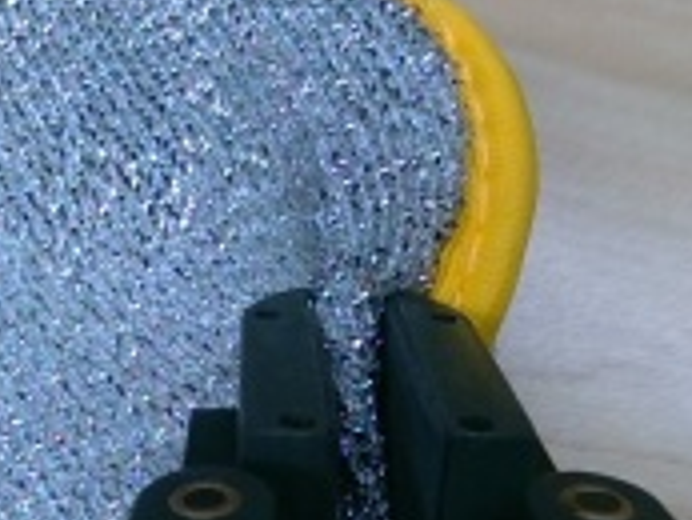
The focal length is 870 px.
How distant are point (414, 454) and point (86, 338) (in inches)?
2.11

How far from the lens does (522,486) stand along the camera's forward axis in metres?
0.08

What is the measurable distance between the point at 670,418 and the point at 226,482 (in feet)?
0.34

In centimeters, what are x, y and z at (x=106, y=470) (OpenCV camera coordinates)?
(-3.1, 2.8, 11.0)

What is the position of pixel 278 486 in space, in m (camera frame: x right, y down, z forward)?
(-0.006, 0.020, 0.077)

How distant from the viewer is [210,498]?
0.07 metres

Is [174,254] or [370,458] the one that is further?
[174,254]

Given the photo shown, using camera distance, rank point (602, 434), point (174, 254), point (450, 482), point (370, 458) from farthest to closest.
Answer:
1. point (602, 434)
2. point (174, 254)
3. point (370, 458)
4. point (450, 482)

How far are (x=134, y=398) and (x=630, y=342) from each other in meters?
0.09

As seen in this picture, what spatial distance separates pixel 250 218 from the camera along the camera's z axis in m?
0.12

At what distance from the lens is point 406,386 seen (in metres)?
0.09

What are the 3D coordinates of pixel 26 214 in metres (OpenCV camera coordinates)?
(-0.047, -0.007, 0.125)

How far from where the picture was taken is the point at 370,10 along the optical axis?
129mm

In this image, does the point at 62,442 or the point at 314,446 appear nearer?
the point at 314,446

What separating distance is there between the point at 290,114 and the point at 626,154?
7.6cm

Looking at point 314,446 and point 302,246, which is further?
point 302,246

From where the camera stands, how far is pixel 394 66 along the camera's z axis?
12.6 cm

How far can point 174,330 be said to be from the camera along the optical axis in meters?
0.12

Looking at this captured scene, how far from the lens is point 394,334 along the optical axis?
0.10 m

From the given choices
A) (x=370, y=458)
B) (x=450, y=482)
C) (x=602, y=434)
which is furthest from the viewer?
(x=602, y=434)

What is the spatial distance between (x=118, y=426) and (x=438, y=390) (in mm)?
49

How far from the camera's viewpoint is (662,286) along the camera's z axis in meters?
0.16
